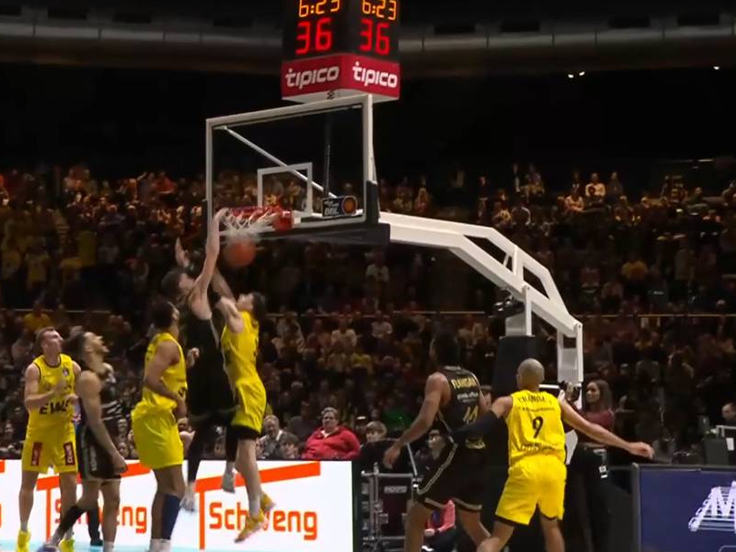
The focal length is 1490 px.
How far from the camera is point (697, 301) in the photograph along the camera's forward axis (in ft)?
80.7

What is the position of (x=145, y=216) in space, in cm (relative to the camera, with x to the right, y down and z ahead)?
(-414, -111, 2761)

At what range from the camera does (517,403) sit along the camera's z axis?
39.1 feet

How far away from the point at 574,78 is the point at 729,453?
14756 mm

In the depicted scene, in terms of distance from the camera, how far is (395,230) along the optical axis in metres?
14.4

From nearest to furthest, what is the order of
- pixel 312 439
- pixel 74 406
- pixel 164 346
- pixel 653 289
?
1. pixel 164 346
2. pixel 74 406
3. pixel 312 439
4. pixel 653 289

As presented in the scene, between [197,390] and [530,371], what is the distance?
266 cm

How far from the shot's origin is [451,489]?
11.9 m

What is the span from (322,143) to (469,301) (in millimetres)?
11527

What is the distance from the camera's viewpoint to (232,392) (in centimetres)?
1150

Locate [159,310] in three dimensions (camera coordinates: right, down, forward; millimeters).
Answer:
(-1722, 283, 12285)

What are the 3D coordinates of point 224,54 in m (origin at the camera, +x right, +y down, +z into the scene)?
(-2.56, -3.96, 26.46)

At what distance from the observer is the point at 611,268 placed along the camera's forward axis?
84.0 ft

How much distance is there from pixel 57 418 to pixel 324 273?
1252cm

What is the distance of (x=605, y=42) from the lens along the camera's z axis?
1011 inches

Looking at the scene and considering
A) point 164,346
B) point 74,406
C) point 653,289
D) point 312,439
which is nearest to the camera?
point 164,346

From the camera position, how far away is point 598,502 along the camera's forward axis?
16.0 m

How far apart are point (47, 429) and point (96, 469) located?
0.94 m

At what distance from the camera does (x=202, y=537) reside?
17382mm

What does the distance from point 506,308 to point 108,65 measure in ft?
44.3

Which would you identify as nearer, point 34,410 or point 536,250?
point 34,410

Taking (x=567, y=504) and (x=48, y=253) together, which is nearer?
(x=567, y=504)

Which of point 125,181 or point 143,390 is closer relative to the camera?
point 143,390
